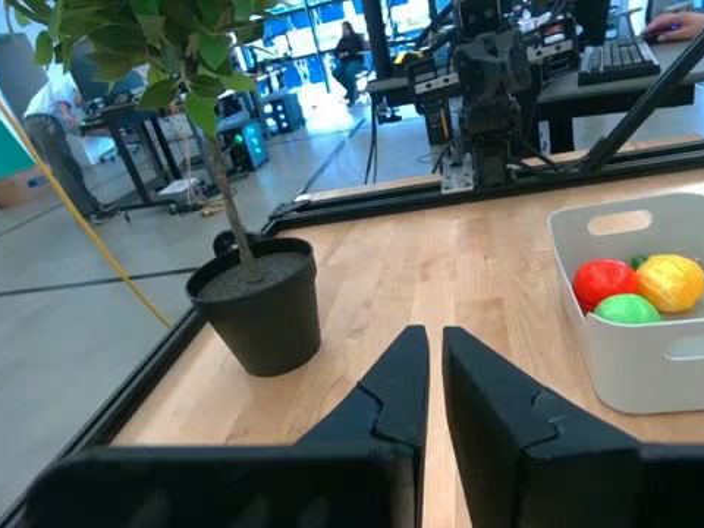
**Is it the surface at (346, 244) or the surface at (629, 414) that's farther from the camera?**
surface at (346, 244)

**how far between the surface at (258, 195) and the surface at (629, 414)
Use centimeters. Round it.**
351

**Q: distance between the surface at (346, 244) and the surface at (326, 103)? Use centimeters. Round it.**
462

